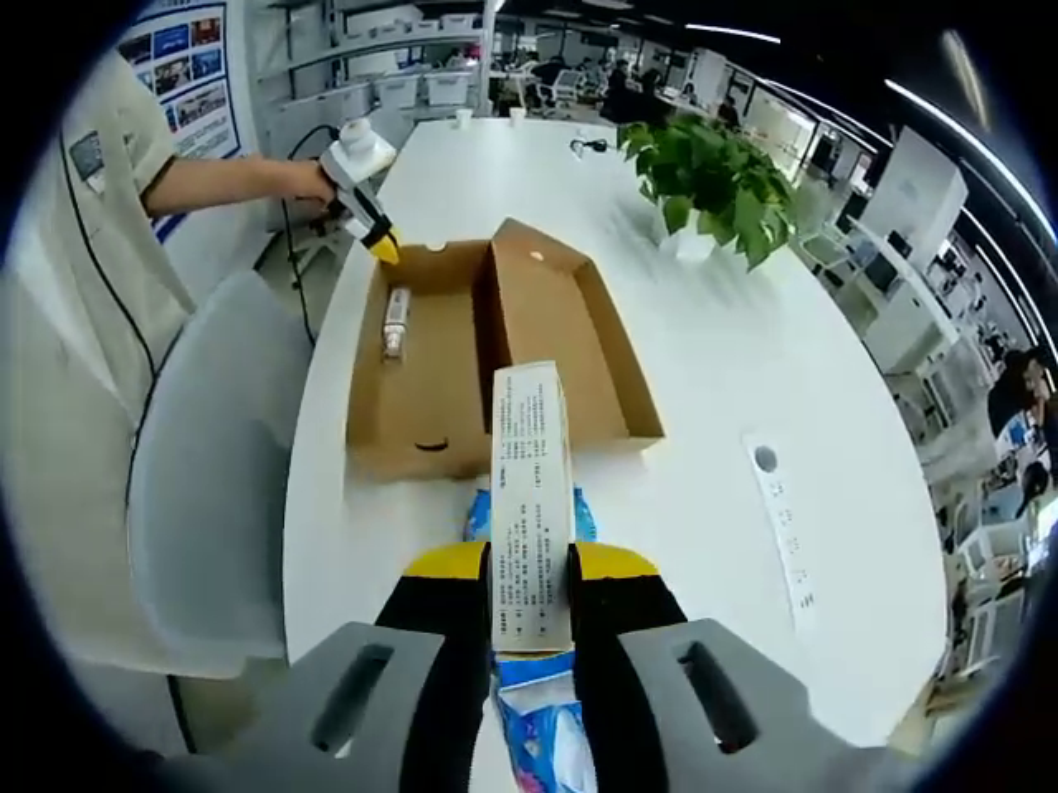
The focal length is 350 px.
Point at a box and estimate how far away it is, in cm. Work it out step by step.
Location: (531, 450)
Opposite edges: (492, 507), (573, 508)
Size in the image = √((573 - 492)² + (508 - 507)²) = 81 px
True size ≈ 2.8 cm
Depth = focal length × true size / size in the image = 350 × 2.8 / 81 = 12.1 cm
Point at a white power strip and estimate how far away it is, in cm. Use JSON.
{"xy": [766, 461], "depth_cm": 38.6}
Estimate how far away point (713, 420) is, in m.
0.416
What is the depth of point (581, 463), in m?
0.369
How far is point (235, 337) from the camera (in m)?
0.304
